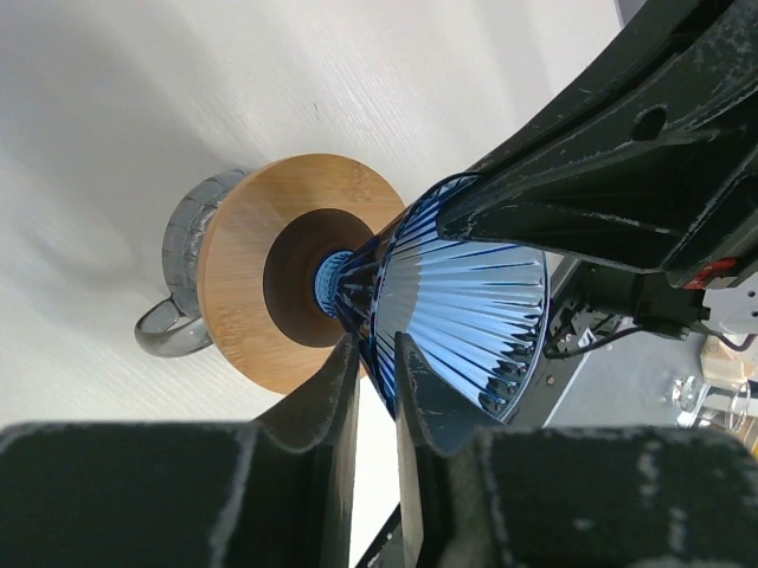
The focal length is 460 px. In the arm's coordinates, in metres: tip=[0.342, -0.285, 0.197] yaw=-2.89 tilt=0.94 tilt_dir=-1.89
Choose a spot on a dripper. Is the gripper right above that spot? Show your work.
Dripper: pixel (468, 302)
Where the gripper would land: (276, 309)
Offset right in the picture: about 0.058 m
Offset up in the picture: about 0.006 m
Picture right, in the arm's axes = (cos(yaw), sin(yaw)) = (cos(-2.89), sin(-2.89)) = (-0.969, -0.249)
Picture up, in the arm's axes = (-sin(yaw), cos(yaw)) = (0.249, -0.969)
Move = offset right * picture right + offset up * picture up = 0.058 * (-0.969, -0.249) + 0.006 * (0.249, -0.969) = (-0.055, -0.020) m
Target = tip + move = (0.342, -0.285) + (-0.055, -0.020) = (0.287, -0.305) m
Distance to move = sqrt((-0.055)^2 + (-0.020)^2) = 0.059 m
Lined up (within 0.02 m)? 0.059 >= 0.02, so no
